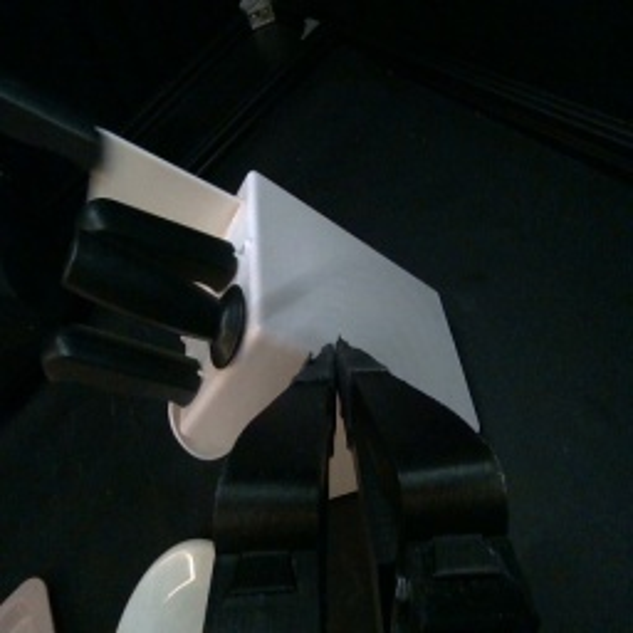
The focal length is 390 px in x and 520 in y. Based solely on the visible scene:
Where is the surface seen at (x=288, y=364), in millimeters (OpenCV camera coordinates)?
(-11, 14, 141)

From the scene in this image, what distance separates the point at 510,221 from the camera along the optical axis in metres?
0.271

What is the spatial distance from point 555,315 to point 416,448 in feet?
0.634

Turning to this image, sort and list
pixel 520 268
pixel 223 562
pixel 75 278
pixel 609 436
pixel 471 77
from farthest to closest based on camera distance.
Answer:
pixel 471 77 → pixel 520 268 → pixel 609 436 → pixel 75 278 → pixel 223 562

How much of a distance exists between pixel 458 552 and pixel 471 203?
0.841 feet

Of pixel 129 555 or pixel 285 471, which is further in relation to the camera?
pixel 129 555

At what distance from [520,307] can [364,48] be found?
314 millimetres

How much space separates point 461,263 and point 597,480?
126 mm

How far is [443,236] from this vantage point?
0.939ft

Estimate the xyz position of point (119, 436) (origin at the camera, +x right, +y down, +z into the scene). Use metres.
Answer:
(-0.161, 0.074, 0.312)

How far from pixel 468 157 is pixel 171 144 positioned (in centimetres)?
37.3

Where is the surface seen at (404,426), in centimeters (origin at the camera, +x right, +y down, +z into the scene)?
(1.9, 1.9, 8.6)

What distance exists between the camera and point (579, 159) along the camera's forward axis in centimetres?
27.3

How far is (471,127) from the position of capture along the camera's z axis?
330 mm

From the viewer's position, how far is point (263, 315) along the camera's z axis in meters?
0.133

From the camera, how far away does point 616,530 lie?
174 millimetres

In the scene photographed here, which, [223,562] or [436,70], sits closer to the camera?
[223,562]

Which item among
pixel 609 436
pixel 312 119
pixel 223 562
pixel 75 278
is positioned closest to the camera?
pixel 223 562

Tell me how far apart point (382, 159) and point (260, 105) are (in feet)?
0.639

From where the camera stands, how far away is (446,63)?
13.88 inches

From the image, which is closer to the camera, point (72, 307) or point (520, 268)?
point (520, 268)

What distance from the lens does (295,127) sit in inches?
17.02

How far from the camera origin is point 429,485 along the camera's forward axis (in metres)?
0.072
